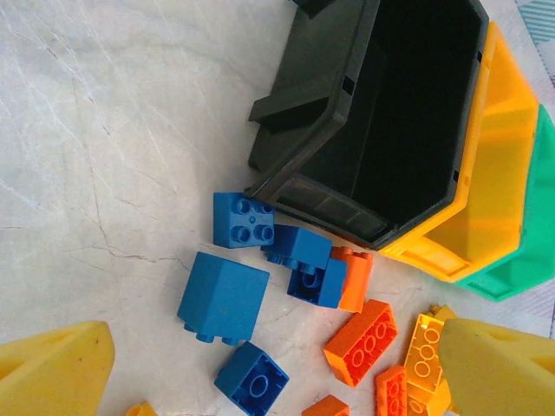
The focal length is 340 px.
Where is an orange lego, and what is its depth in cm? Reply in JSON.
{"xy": [351, 353], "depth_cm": 25.4}
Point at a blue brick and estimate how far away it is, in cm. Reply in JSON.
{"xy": [244, 221], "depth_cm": 19.4}
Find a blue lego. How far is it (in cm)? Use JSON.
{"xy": [251, 380], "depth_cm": 19.7}
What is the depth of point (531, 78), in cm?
52.0
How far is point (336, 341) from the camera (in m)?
0.26
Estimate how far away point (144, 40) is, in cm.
17.6
